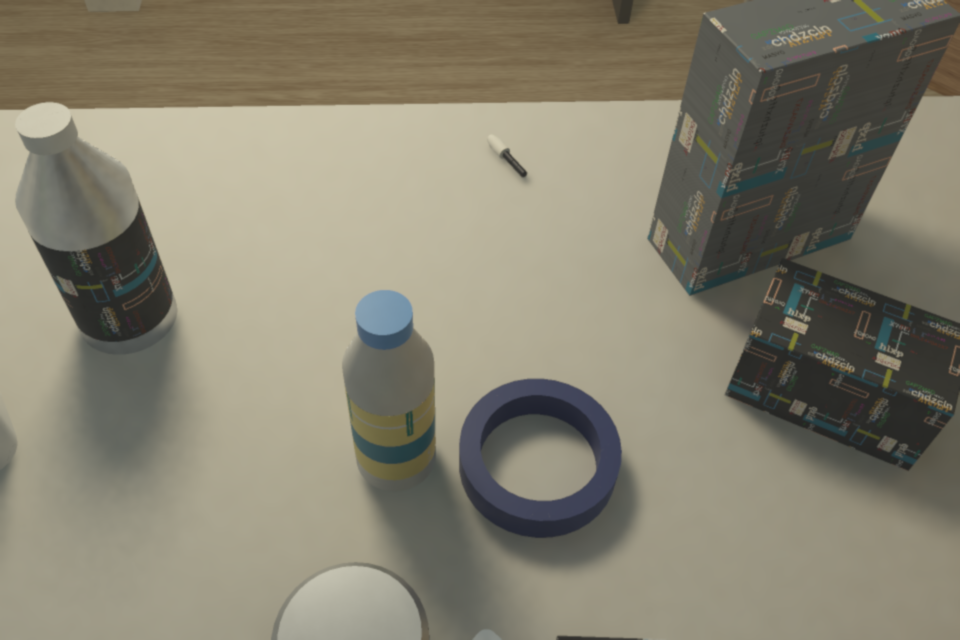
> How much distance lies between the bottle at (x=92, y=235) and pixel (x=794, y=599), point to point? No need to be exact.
The distance is about 47 cm.
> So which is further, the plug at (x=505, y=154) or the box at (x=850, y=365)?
The plug sits farther back.
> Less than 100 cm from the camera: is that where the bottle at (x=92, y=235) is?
Yes.
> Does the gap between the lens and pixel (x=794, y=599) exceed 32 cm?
Yes.
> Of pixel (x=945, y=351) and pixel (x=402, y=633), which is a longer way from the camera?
Pixel (x=945, y=351) is deeper.
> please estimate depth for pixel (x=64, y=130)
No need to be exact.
Somewhere near 53 cm.
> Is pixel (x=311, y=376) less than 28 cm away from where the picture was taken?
No.
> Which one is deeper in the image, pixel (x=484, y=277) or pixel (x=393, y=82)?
Pixel (x=393, y=82), by depth.
